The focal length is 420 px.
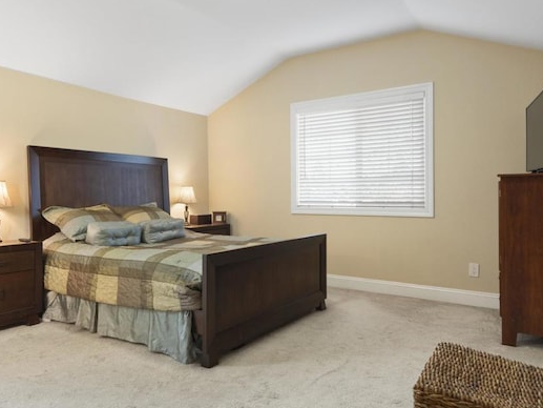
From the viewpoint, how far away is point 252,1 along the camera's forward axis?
3632mm

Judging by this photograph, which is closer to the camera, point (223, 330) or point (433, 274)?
point (223, 330)

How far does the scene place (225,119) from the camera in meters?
5.70

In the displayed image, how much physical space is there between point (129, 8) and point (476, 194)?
3.51 metres

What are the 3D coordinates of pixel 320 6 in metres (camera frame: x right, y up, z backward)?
(0.43, 1.72, -3.70)

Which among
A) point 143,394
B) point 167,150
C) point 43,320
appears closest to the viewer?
point 143,394

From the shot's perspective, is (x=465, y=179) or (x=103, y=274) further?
(x=465, y=179)

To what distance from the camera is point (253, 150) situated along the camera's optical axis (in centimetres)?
546

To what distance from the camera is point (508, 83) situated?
380cm

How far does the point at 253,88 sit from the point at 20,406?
4.27 meters

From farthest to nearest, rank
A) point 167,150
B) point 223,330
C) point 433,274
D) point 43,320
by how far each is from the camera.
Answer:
point 167,150, point 433,274, point 43,320, point 223,330

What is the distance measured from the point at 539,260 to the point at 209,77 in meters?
3.81

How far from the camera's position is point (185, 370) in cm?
256

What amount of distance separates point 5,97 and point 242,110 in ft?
8.78

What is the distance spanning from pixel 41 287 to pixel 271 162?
2.88 m

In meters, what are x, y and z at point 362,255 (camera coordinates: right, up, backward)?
(1.01, -0.56, -4.67)

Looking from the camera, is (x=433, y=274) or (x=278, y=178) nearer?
(x=433, y=274)

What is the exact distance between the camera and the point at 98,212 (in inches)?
157

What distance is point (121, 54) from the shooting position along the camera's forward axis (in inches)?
160

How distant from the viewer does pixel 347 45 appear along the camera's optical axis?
4707mm

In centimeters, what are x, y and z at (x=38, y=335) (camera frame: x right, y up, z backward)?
(-174, -99, -318)

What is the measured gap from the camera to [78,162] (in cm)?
423

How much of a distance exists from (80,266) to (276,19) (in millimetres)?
2784
